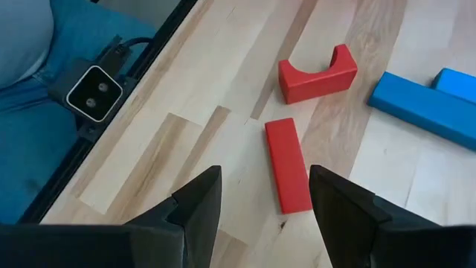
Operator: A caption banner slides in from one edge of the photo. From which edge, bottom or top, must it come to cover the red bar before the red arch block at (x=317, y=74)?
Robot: Bottom
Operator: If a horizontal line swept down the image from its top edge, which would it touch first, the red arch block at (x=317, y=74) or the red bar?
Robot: The red arch block
